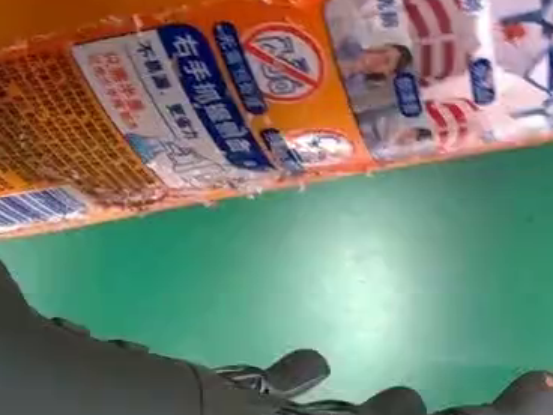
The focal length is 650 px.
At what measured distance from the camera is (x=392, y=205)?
0.881ft

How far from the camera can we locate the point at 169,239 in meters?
0.327

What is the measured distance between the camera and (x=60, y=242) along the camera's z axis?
1.142 feet

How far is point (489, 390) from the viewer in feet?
1.526

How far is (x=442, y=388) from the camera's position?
469 mm

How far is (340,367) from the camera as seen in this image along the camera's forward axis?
45.2cm

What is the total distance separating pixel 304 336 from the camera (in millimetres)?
409

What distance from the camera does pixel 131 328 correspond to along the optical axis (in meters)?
0.434
